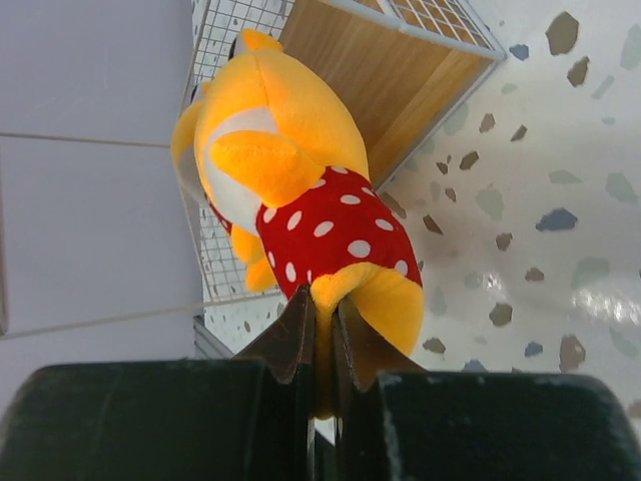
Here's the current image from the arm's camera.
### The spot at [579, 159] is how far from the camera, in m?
Maybe 0.183 m.

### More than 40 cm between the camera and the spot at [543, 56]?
No

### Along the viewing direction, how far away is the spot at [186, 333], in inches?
Close to 27.3 in.

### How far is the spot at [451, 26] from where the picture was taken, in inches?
Approximately 7.7 in.

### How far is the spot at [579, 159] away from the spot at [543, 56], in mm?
55 mm or so.

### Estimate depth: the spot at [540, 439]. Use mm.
The depth is 30 mm.

